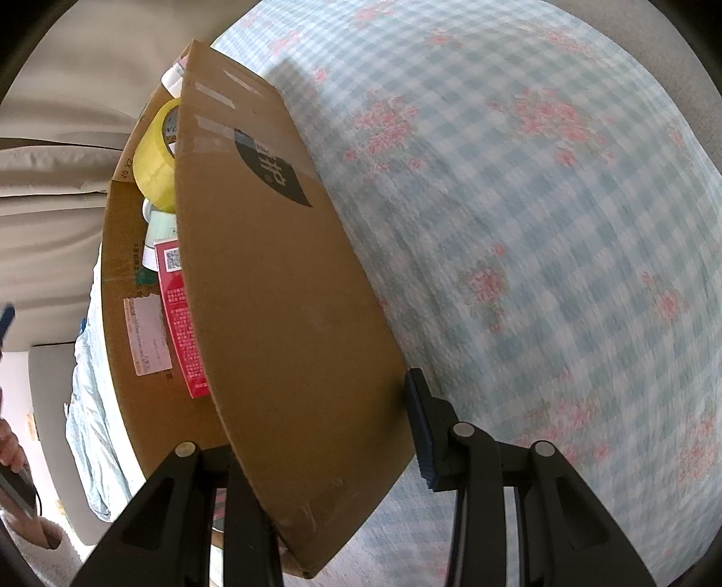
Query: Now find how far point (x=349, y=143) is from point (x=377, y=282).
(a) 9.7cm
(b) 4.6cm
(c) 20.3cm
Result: (c) 20.3cm
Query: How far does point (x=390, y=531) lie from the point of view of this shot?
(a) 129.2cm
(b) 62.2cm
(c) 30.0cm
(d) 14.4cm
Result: (c) 30.0cm
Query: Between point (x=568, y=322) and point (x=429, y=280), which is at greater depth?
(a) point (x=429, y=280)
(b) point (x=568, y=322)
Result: (a) point (x=429, y=280)
